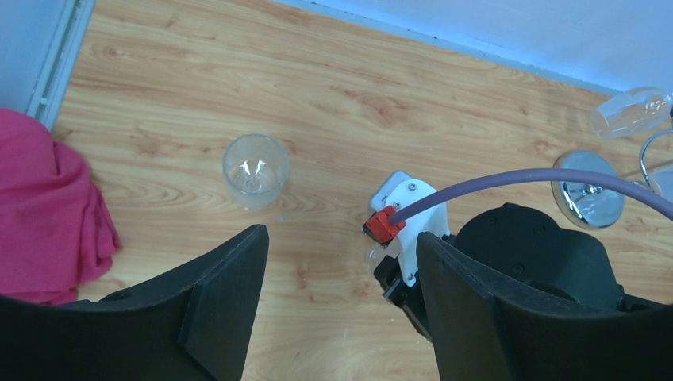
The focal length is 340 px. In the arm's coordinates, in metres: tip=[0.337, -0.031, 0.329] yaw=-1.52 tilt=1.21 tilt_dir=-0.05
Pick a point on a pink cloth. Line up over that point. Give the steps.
Pink cloth: at (59, 240)
Spot straight below the gripper: (277, 281)
Offset right in the image: about -0.233 m
Offset up in the image: about 0.029 m
Image right, in the arm's axes = (cos(yaw), sin(yaw)) = (cos(-1.52), sin(-1.52)) = (0.051, -0.999)
Image up, in the arm's axes = (-sin(yaw), cos(yaw)) = (0.999, 0.051)
Move = offset right * image right + offset up * image up = -0.233 * (0.051, -0.999) + 0.029 * (0.999, 0.051) = (0.017, 0.234) m
Goal = tip + move = (0.337, -0.031) + (0.017, 0.234) = (0.354, 0.203) m
Length of the move = sqrt(0.017^2 + 0.234^2) = 0.235 m
Lined up before moving (within 0.02 m)? 0.235 >= 0.02, so no
